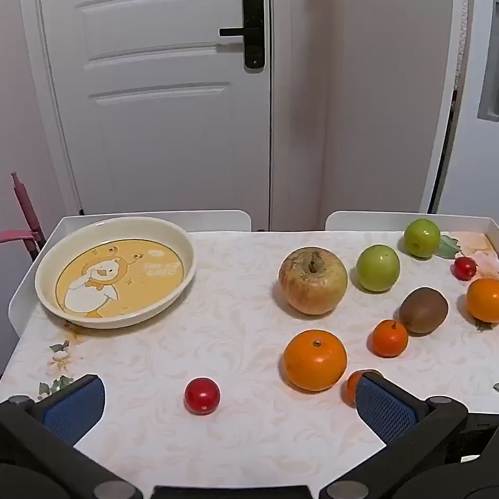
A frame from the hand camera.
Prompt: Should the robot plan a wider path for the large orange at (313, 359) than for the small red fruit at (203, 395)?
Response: Yes.

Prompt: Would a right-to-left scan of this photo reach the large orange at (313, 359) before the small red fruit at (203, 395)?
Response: Yes.

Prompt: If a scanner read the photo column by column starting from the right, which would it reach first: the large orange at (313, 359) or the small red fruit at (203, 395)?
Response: The large orange.

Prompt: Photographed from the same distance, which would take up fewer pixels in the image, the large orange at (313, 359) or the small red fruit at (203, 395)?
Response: The small red fruit.

